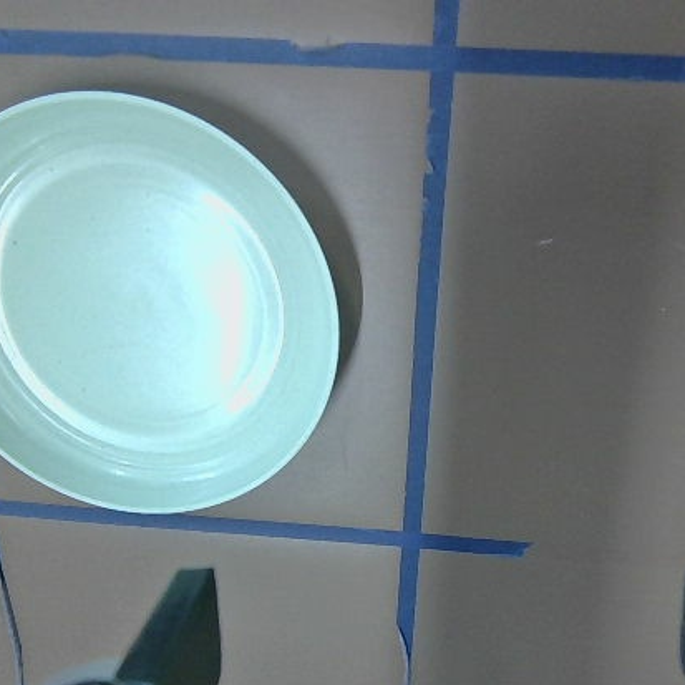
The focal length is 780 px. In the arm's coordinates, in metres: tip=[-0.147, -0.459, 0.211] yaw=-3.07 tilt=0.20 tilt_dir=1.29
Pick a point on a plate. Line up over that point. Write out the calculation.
Plate: at (120, 282)
Going straight down, the gripper lands at: (458, 298)
Error right in the image: about -0.158 m
Error up in the image: about 0.009 m
Image right, in the arm's axes = (cos(yaw), sin(yaw)) = (cos(-3.07), sin(-3.07)) = (-0.997, -0.072)
Image up, in the arm's axes = (-sin(yaw), cos(yaw)) = (0.072, -0.997)
Move = error right * image right + error up * image up = -0.158 * (-0.997, -0.072) + 0.009 * (0.072, -0.997) = (0.158, 0.002) m
Target = tip + move = (-0.147, -0.459) + (0.158, 0.002) = (0.011, -0.457) m
Length of the move = sqrt(0.158^2 + 0.002^2) = 0.158 m
Already lined up (within 0.02 m)? 0.158 >= 0.02, so no
